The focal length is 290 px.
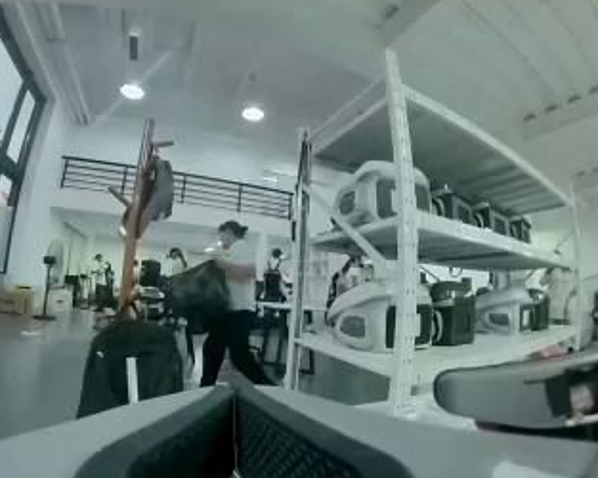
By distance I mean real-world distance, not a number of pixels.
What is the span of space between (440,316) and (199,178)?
20.403ft

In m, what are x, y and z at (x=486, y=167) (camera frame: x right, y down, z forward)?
(0.959, -0.358, 1.390)

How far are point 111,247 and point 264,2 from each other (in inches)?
239.68

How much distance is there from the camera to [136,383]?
629 mm

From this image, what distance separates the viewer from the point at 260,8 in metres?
1.333

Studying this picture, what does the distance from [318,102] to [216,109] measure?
229.9 cm

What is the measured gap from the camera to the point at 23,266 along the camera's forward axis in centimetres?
377.8

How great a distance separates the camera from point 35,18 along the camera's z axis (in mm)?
2594

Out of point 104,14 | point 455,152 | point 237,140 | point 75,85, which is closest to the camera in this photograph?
point 455,152

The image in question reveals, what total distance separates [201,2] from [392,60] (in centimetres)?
105.8

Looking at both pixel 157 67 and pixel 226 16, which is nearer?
pixel 226 16

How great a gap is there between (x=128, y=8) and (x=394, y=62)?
1378 mm

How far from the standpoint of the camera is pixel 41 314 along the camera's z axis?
11.929 feet

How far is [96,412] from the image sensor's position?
48.8 cm

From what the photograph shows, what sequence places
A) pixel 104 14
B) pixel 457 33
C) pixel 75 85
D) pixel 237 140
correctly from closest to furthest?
1. pixel 457 33
2. pixel 104 14
3. pixel 75 85
4. pixel 237 140

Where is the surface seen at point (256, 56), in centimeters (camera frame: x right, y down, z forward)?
(-65.0, -338.0, 482.7)

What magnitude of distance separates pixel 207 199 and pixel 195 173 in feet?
2.362

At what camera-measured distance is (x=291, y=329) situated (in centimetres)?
121.4

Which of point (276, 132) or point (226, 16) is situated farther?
point (276, 132)

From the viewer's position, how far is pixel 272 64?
5.046 metres

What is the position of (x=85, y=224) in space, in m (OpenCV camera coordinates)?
(-4.891, -0.369, 5.513)

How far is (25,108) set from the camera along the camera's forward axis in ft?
11.887
